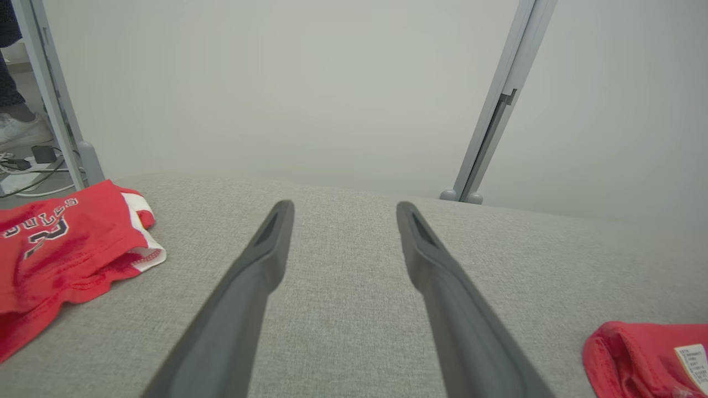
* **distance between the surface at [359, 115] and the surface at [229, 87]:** 0.304m
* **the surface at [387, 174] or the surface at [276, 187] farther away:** The surface at [387, 174]
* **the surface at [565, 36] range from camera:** 0.523m
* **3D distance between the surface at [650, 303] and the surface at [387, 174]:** 0.518m
